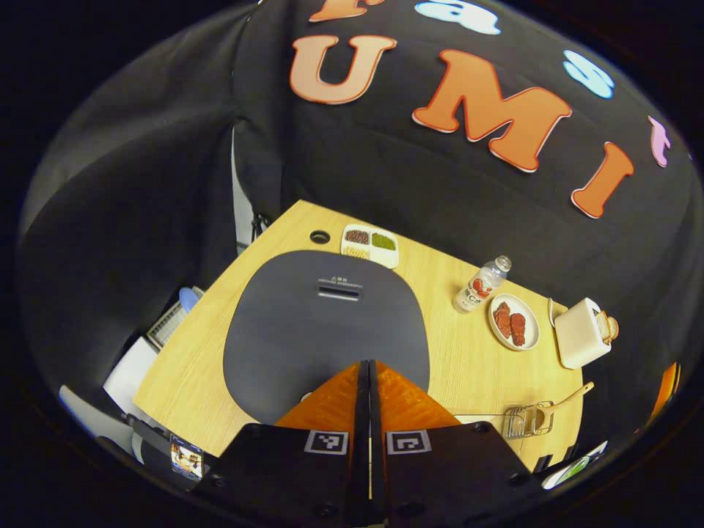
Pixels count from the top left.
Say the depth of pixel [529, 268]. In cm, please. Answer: 61.5 cm.
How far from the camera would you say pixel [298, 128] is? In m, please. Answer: 0.616 m.
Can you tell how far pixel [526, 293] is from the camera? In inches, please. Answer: 25.4 in.
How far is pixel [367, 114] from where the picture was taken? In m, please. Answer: 0.494 m.
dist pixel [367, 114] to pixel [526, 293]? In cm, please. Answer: 81.1 cm.
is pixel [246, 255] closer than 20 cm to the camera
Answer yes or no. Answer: No.
